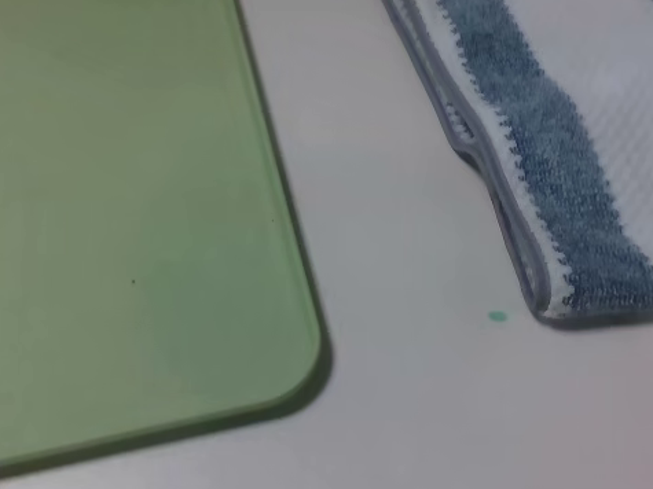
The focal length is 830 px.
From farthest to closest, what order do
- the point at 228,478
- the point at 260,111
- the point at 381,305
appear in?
the point at 260,111 > the point at 381,305 > the point at 228,478

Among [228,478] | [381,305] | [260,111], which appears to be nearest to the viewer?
[228,478]

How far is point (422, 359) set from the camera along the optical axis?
401mm

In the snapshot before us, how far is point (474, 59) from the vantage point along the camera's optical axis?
1.569 feet

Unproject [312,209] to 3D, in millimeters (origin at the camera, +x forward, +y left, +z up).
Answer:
(455, 7, 19)

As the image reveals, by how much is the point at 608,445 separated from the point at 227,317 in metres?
0.186

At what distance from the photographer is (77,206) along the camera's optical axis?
0.455 meters

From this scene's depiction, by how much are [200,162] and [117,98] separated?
7.4 cm

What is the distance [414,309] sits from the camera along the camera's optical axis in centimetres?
41.7

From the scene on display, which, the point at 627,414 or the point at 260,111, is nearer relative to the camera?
the point at 627,414

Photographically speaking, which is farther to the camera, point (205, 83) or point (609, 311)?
point (205, 83)

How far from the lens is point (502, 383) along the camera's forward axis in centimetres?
39.3

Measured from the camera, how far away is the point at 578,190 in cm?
41.9

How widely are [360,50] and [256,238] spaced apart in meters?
0.158

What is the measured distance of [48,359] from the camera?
40.1cm

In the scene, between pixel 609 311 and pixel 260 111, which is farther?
pixel 260 111

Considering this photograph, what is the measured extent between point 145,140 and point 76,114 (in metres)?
0.048

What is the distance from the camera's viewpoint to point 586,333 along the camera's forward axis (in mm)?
409

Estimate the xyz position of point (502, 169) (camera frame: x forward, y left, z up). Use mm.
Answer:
(431, -90, 38)

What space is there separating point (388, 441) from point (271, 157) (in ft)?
0.575

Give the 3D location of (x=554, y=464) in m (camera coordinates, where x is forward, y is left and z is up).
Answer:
(0.371, -0.100, -0.097)

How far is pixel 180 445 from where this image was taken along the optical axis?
0.376m

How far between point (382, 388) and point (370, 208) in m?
0.108
